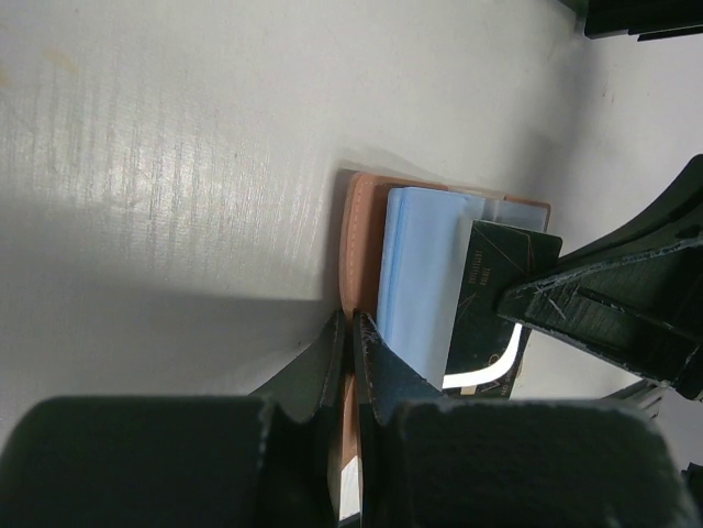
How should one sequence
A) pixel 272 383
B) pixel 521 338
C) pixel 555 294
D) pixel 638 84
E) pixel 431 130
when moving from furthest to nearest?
pixel 638 84
pixel 521 338
pixel 555 294
pixel 431 130
pixel 272 383

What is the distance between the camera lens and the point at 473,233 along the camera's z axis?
0.172 metres

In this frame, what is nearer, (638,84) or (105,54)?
(105,54)

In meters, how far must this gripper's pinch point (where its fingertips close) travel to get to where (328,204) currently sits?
0.041

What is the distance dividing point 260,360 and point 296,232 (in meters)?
0.041

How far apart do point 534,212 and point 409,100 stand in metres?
0.106

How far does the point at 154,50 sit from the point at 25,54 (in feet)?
0.079

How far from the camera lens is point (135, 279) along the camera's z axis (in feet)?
0.343

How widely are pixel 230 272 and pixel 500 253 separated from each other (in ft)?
0.378

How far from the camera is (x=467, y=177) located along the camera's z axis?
185mm

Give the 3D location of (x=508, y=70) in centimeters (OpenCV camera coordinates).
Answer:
(6.9, -9.0, 18.7)

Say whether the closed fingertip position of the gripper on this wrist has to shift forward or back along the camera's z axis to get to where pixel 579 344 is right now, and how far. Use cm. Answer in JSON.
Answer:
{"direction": "forward", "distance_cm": 4.1}

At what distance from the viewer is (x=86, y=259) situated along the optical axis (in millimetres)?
96

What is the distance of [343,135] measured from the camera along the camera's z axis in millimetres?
135

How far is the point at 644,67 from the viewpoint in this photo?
29.6 cm

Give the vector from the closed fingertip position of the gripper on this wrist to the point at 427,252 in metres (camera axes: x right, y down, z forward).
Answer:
(0.029, -0.025, 0.006)

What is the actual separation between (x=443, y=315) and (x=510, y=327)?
0.049 meters

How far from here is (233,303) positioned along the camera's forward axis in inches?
4.88

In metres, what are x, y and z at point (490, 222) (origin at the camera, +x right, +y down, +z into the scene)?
(0.058, -0.021, 0.178)

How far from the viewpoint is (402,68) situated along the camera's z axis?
0.145m

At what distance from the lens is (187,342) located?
11.7 centimetres

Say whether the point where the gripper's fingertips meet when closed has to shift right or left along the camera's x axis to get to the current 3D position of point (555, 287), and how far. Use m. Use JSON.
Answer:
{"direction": "right", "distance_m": 0.091}

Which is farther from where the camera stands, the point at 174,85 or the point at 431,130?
the point at 431,130

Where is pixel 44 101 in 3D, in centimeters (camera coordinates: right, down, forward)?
(-6.1, -3.4, 8.5)

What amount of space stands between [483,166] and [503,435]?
0.178 metres

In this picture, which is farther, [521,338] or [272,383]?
[521,338]

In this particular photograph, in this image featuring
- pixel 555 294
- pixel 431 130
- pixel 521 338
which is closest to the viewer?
pixel 431 130
